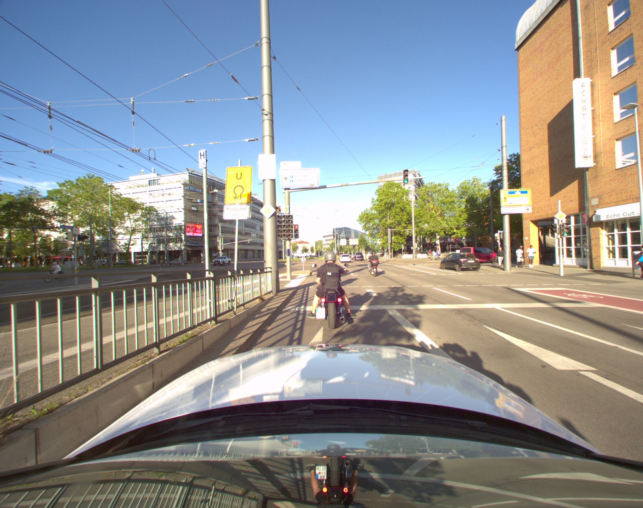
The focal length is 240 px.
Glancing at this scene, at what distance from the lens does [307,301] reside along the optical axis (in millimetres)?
7754

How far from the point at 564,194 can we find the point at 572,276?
8.18 metres

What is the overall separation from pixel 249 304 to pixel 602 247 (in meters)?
21.9

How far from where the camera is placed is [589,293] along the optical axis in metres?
8.50

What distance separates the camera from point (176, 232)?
214 feet

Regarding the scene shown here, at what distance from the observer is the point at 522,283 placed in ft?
37.7

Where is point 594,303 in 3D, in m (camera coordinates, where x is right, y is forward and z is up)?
(7.70, 6.90, -1.44)

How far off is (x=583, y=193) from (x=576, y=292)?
42.2 ft

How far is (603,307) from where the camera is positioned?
21.3 feet

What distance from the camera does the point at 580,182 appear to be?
16.7 meters

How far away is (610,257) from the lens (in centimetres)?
1512

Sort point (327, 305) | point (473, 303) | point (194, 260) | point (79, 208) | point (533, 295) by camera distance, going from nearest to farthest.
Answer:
point (327, 305) < point (473, 303) < point (533, 295) < point (79, 208) < point (194, 260)

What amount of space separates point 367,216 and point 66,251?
311ft

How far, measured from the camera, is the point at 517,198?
17887 millimetres

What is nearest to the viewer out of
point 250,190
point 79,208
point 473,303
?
point 250,190

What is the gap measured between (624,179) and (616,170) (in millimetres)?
781

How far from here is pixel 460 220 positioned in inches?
1910

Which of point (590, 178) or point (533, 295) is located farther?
point (590, 178)

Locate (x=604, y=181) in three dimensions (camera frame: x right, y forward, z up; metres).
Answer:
(17.49, 15.09, 4.40)

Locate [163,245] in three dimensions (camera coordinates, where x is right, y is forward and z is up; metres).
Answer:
(-44.70, 66.34, 2.02)

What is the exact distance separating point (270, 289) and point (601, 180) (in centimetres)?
2139

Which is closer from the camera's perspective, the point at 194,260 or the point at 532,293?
the point at 532,293

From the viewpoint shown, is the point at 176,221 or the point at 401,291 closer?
the point at 401,291
